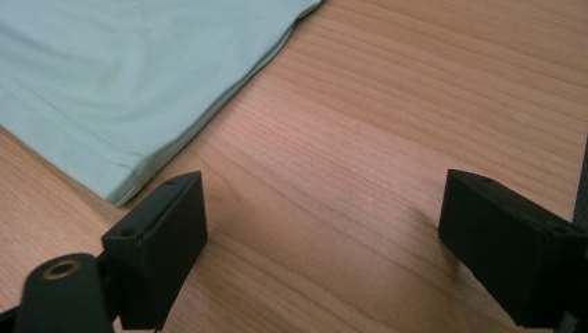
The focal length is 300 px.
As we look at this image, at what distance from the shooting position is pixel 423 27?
0.532ft

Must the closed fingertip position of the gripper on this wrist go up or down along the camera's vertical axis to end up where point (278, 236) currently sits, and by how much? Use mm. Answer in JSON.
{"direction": "down", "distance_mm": 20}

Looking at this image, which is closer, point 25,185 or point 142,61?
point 25,185

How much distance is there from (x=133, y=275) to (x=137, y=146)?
0.076m

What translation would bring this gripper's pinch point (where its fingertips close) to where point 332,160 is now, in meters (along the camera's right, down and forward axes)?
(0.007, -0.009, 0.015)

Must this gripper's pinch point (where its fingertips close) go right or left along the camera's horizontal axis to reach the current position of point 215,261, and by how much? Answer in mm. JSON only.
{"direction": "left", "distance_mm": 37}

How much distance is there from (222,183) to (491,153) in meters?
0.112

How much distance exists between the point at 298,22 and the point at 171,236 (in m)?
0.139

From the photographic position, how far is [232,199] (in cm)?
12.1

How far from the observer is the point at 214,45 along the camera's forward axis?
0.151 metres

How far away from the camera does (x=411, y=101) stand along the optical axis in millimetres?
138

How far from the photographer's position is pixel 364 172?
0.124 meters

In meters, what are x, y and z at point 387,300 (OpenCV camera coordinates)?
(0.032, 0.046, 0.102)

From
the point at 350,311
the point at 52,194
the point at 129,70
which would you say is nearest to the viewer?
the point at 350,311

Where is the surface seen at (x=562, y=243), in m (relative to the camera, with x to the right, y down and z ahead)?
(0.053, 0.015, 0.059)

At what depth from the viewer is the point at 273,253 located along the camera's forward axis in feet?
0.360

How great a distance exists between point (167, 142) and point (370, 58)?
105 mm

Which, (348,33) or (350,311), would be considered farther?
(348,33)

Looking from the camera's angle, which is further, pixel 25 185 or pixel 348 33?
pixel 348 33

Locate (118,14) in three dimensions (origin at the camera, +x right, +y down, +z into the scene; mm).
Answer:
(-95, -83, 163)

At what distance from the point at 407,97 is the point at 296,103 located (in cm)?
5.1

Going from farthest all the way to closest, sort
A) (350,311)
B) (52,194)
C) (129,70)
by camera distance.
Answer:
(129,70)
(52,194)
(350,311)

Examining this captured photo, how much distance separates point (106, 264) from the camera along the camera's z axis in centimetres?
6.1

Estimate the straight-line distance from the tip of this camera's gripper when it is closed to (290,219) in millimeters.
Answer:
18

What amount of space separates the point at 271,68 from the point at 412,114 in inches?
2.82

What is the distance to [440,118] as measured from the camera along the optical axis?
0.437 feet

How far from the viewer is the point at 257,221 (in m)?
0.114
